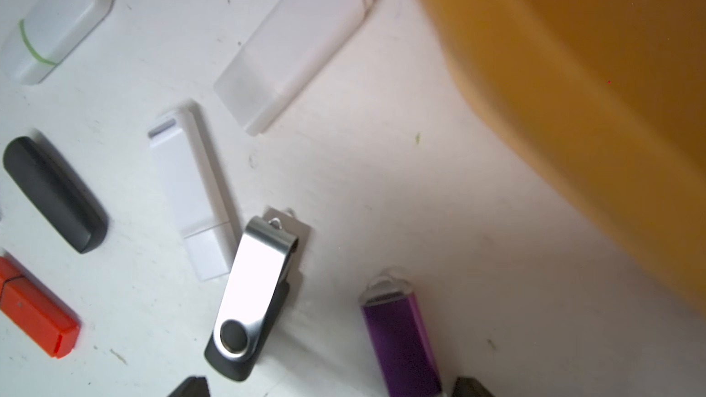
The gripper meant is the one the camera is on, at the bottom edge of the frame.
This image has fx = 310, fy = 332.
**Question:** sideways and vertical correction to aim the gripper at the dark purple drive at (399, 345)? Reply in plain English.
**Answer:** 0.9 inches to the right and 0.6 inches up in the tool frame.

**Question:** sideways and vertical correction to aim the gripper at the silver swivel drive at (258, 279)? Reply in plain English.
**Answer:** 0.8 inches to the left and 1.0 inches up in the tool frame.

**Question:** Looking down the gripper's axis, how far ahead of the tips is the silver swivel drive at (258, 279)? Tell me briefly.
**Answer:** 0.8 inches along the approach axis.

**Question:** What advance is still needed to bring the fingertips level with the dark purple drive at (399, 345)? Tell me briefly.
**Answer:** 0.2 inches along the approach axis.

